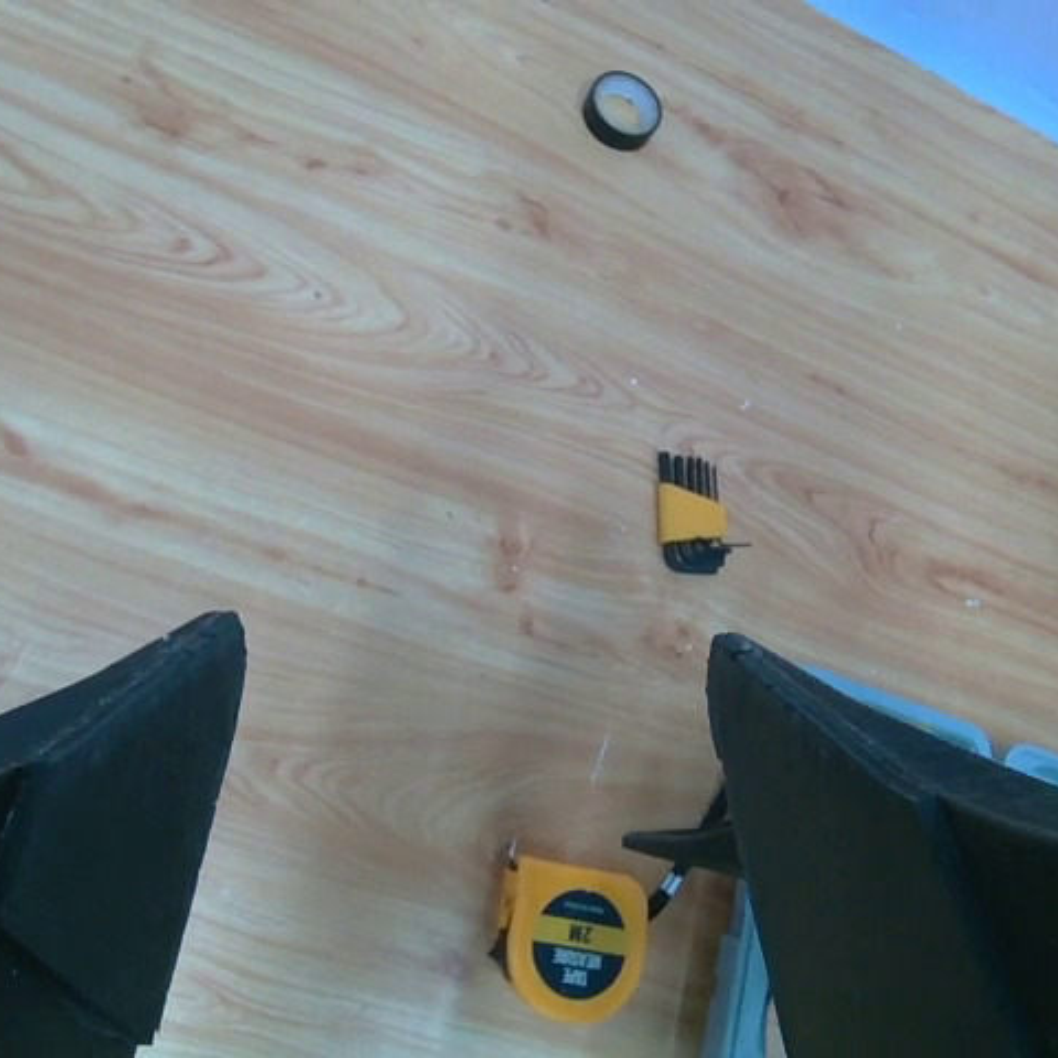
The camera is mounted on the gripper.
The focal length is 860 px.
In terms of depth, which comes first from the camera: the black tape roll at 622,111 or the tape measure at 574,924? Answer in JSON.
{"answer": "tape measure"}

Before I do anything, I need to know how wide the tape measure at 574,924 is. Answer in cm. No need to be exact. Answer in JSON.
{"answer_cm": 6}

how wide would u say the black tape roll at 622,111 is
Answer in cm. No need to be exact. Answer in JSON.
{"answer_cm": 4}

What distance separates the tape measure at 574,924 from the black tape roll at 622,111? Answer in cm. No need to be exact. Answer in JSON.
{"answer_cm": 41}

